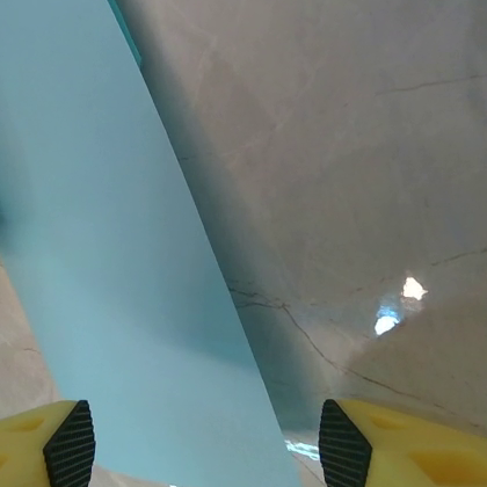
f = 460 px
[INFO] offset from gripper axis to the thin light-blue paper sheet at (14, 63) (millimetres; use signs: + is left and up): 48, 65
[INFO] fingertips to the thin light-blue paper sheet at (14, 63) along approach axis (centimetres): 5.5
